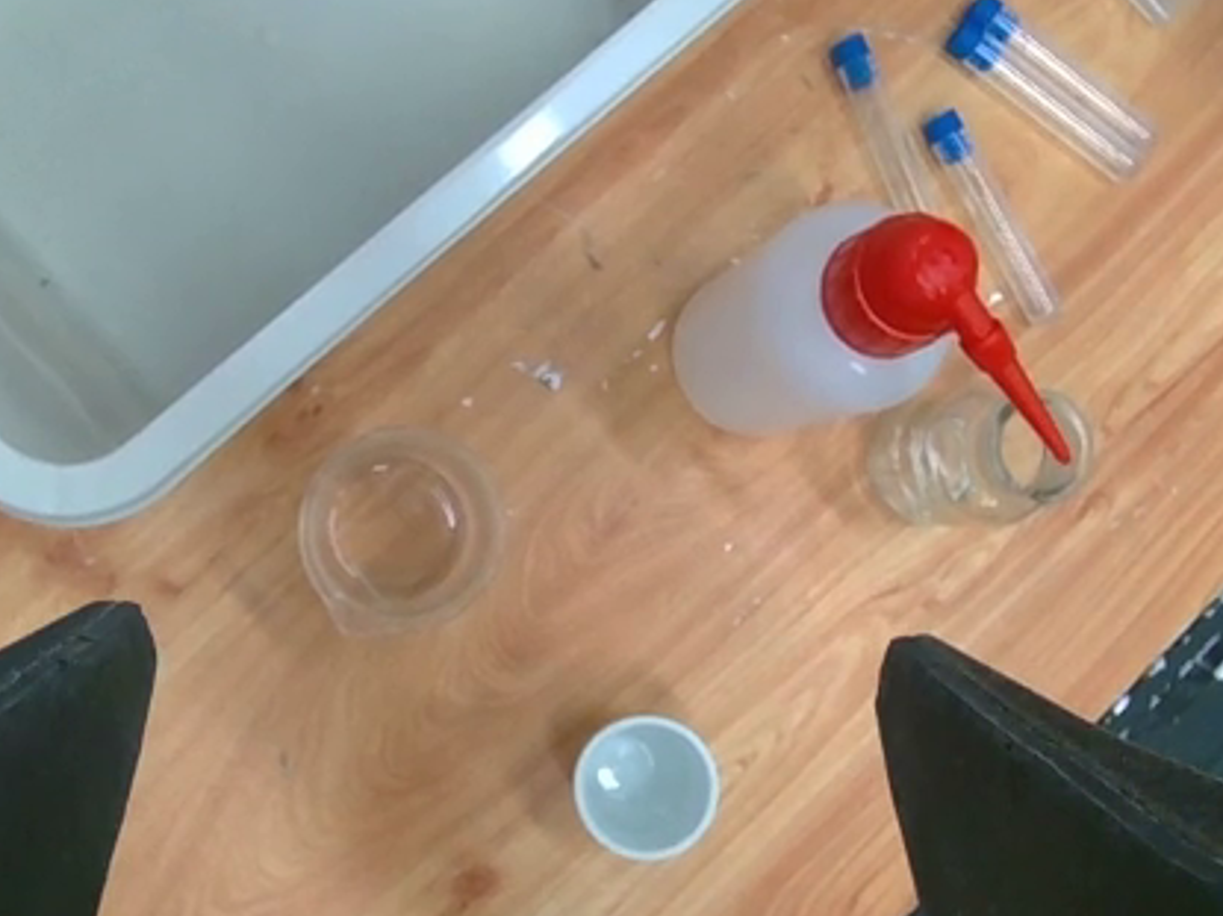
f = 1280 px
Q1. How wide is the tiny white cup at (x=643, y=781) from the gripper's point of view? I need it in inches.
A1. 1.8

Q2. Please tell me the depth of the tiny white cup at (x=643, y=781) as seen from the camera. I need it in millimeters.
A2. 409

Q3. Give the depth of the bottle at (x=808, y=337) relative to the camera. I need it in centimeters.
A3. 33.5

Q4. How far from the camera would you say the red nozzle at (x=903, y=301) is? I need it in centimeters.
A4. 30.3

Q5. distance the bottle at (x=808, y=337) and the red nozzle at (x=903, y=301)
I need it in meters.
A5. 0.036

